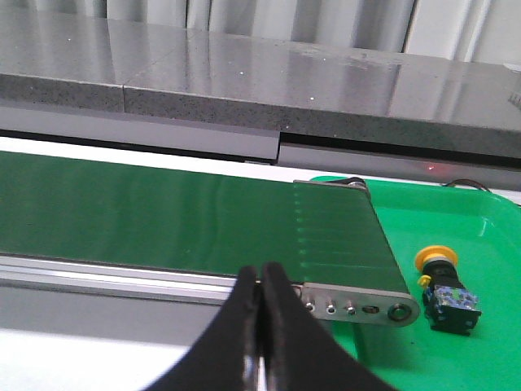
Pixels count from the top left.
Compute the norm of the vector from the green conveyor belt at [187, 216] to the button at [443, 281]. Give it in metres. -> 0.229 metres
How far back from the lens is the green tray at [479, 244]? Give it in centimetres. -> 46.3 centimetres
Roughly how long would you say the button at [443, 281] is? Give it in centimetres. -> 8.3 centimetres
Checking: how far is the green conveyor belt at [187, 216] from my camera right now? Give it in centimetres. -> 33.3 centimetres
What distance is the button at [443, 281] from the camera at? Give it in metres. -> 0.353 metres
